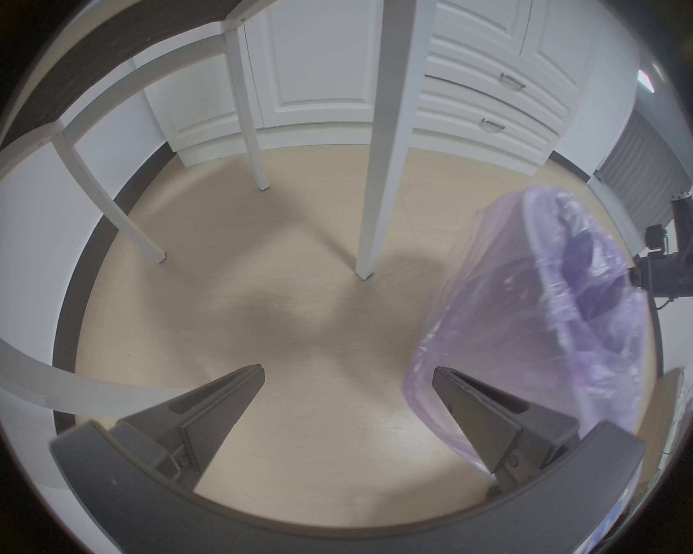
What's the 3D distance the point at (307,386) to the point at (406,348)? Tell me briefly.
The point at (406,348) lies at a distance from the point at (307,386) of about 16.3 cm.
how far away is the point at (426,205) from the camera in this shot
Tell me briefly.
The z-distance from the camera to the point at (426,205) is 43.6 cm.
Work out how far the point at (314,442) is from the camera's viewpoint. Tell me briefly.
The point at (314,442) has a depth from the camera of 21.2 cm.
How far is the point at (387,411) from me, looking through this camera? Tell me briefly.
Looking through the camera, the point at (387,411) is about 23.5 cm away.
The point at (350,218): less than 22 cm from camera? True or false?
false
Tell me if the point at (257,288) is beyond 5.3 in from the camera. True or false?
true
